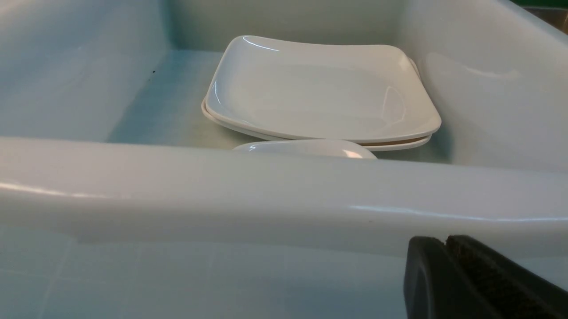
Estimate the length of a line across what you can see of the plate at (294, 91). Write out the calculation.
Actual size ≈ 23.6 cm
Edges: (211, 83), (429, 98)
Apparent size = √((429 − 211)² + (98 − 83)²) = 219 px
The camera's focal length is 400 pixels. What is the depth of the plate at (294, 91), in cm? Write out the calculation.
Depth = focal length × actual size / apparent size = 400 × 23.6 / 219 = 43.1 cm
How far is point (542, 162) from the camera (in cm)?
26.5
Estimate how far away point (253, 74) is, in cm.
47.9
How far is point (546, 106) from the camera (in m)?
0.267
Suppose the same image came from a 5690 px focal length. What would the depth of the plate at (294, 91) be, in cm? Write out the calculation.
Depth = focal length × actual size / apparent size = 5690 × 23.6 / 219 = 613.2 cm
